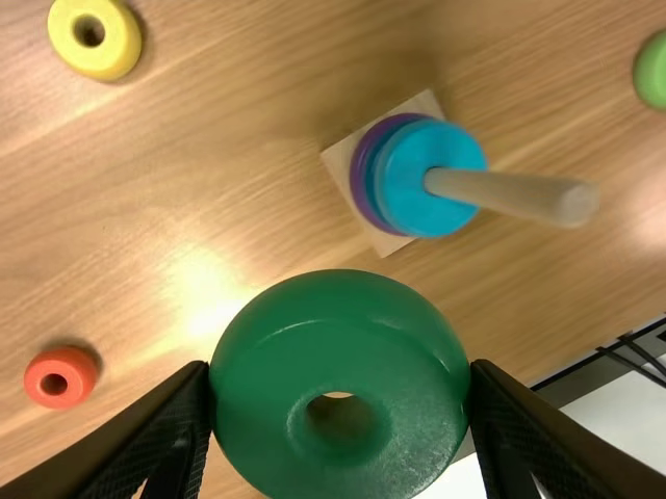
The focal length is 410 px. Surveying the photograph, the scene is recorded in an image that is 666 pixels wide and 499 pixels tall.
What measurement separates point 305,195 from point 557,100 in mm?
197

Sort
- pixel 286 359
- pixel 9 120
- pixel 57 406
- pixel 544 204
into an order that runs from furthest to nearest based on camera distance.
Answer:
pixel 57 406
pixel 9 120
pixel 544 204
pixel 286 359

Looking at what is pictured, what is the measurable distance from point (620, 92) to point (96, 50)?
1.170 ft

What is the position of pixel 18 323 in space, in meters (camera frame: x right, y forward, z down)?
(-0.221, 0.280, 0.053)

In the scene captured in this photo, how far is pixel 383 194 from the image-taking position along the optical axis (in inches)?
8.56

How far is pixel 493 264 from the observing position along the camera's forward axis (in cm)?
31.8

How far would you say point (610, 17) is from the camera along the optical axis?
0.286 meters

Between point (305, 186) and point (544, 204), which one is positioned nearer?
point (544, 204)

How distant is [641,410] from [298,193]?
14.56 inches

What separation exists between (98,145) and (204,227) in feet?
0.277

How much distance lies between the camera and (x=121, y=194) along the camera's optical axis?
270 mm

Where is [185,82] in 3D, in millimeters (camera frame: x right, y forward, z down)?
(-97, 260, -106)

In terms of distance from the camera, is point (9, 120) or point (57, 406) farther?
point (57, 406)

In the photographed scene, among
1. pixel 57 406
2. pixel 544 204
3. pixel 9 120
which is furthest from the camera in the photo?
pixel 57 406

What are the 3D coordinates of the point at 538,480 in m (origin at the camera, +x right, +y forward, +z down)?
(0.027, 0.054, 0.031)

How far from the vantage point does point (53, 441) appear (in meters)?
0.303

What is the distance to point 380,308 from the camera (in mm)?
83

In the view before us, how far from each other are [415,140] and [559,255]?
18.9cm

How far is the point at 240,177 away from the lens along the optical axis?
10.94 inches

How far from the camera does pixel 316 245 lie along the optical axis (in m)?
0.296

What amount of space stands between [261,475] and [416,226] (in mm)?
157

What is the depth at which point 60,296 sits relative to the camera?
28.0 cm

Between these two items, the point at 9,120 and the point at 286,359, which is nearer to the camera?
the point at 286,359
